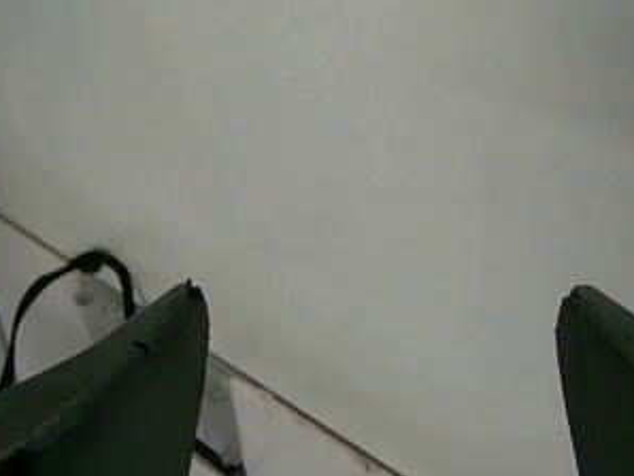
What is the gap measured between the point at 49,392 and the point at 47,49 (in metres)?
0.552

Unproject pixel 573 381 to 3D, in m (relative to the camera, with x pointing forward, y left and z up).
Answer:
(0.137, -0.042, -0.024)

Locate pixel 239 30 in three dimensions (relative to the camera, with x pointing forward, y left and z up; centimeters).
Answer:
(43.8, 4.0, 10.9)

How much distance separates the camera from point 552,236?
0.343 m

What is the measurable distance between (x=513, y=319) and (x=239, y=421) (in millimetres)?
292

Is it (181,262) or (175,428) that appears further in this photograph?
(181,262)

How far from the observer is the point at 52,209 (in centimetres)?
72.0

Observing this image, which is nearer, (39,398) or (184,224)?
(39,398)

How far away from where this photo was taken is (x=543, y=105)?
1.044 feet

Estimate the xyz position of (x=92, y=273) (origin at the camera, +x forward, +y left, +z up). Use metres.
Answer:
(0.693, 0.178, -0.027)

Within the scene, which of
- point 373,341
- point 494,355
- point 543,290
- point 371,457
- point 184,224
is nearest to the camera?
point 543,290

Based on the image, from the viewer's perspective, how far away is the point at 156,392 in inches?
4.65

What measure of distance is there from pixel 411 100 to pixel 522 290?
0.320 feet

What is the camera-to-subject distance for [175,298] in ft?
0.455

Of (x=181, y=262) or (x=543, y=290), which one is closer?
(x=543, y=290)

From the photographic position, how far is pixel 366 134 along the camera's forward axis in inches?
15.72

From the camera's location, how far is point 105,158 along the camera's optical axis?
61.0 centimetres

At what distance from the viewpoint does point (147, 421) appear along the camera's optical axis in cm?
11.5

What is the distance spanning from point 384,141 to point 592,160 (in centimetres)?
11.1

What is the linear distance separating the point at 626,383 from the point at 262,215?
1.299 feet

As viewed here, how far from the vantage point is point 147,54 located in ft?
1.676

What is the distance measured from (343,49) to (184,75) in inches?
5.50

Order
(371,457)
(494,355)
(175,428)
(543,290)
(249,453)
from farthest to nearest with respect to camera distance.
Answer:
(249,453), (371,457), (494,355), (543,290), (175,428)
